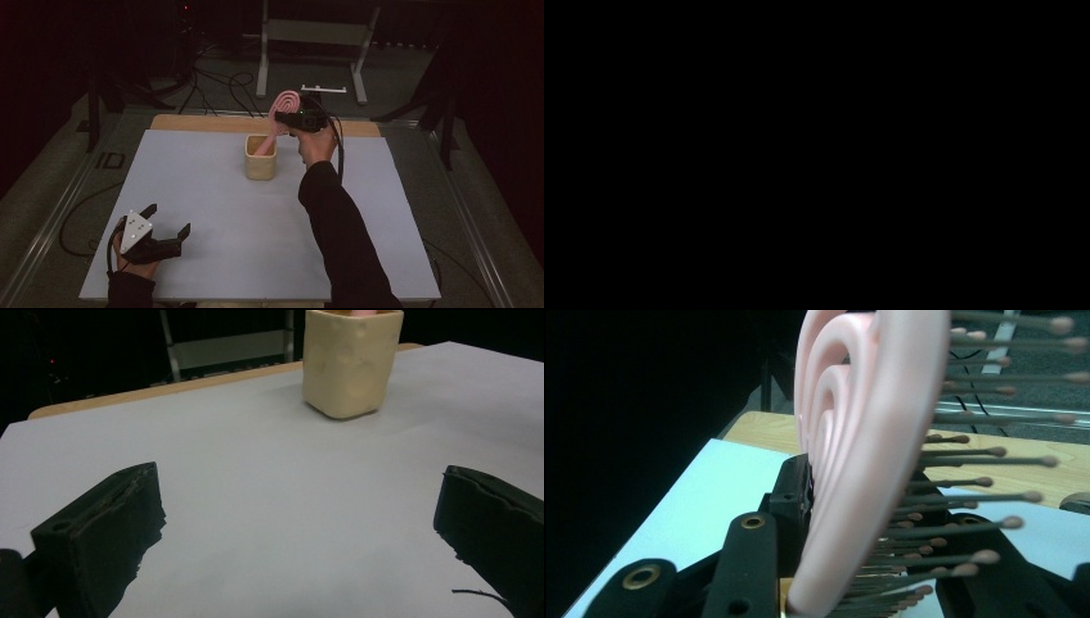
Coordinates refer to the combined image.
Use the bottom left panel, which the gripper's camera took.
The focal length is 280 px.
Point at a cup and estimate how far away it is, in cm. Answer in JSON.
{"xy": [352, 365], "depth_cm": 28.4}
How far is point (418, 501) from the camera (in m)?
0.22
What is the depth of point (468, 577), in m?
0.17
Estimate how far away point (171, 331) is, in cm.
155.3
